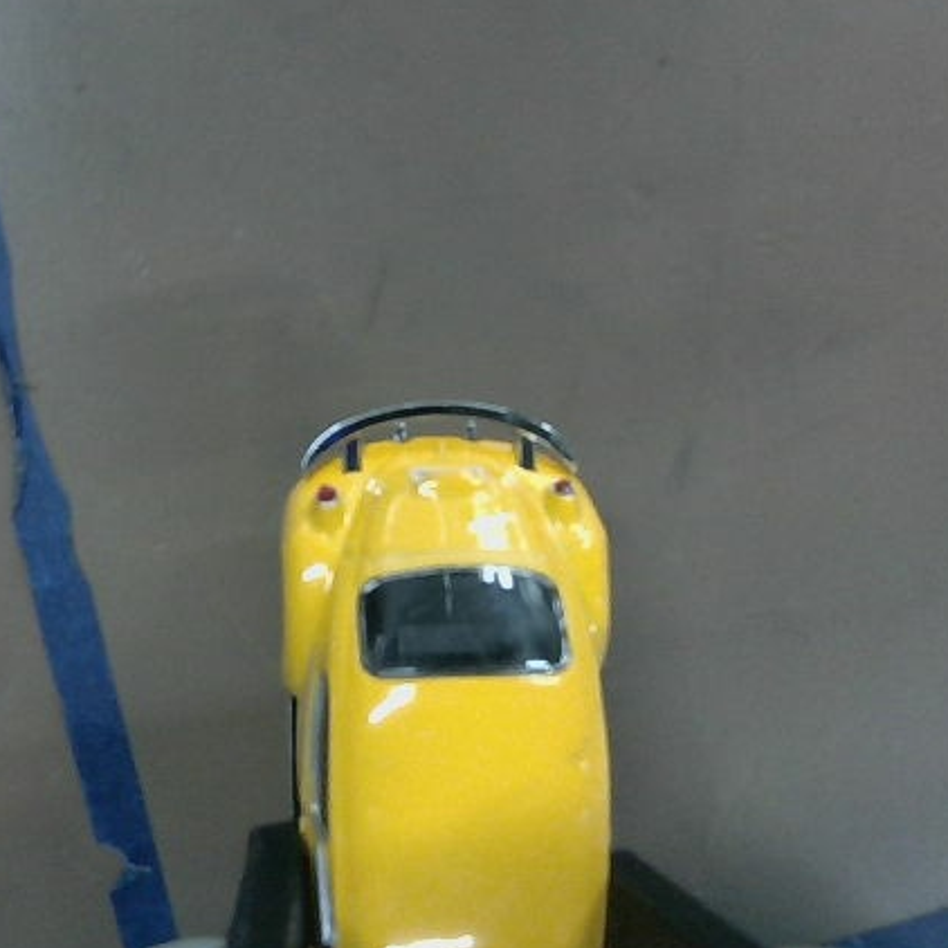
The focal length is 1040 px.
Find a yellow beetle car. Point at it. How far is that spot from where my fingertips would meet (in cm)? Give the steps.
Where the fingertips would meet: at (451, 896), depth ~ 16.0 cm
Yellow beetle car: at (445, 540), depth ~ 14.3 cm
Ahead = object depth - fingertip depth = 14.3 - 16.0 = -1.7 cm
Right of the fingertips ~ -0.2 cm
Down from the fingertips ~ -5.5 cm
Total distance = sqrt(ahead**2 + right**2 + down**2) = sqrt((-1.7)**2 + (-0.2)**2 + (-5.5)**2) = 5.8 cm
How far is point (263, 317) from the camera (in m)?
0.182
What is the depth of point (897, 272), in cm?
19.5
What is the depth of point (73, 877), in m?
0.189
